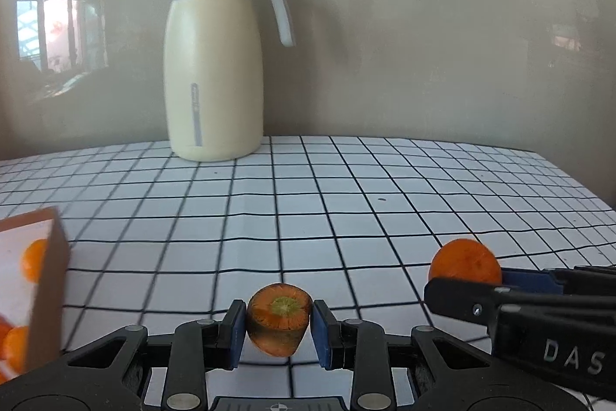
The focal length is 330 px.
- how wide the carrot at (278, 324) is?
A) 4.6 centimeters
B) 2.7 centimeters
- B
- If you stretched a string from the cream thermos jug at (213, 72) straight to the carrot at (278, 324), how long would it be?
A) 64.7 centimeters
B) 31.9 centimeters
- B
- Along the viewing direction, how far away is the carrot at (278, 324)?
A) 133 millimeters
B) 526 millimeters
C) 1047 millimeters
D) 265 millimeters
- A
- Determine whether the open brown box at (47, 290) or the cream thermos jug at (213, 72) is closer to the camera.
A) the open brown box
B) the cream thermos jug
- A
